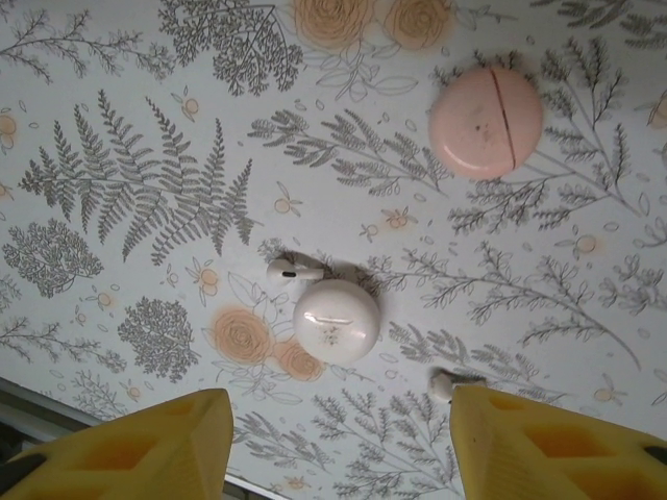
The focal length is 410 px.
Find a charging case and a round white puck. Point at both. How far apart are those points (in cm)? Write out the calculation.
Charging case: pixel (487, 122), depth ≈ 17.8 cm
Round white puck: pixel (336, 322), depth ≈ 22.0 cm
Difference in the image plane ≈ 11.6 cm
Depth difference = 22.0 - 17.8 = 4.2 cm
Straight-line distance = sqrt(difference in the image plane^2 + depth difference^2) = sqrt(11.6^2 + 4.2^2) = 12.3 cm
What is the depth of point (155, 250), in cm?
25.3
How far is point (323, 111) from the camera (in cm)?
21.0
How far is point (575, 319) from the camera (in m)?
0.216
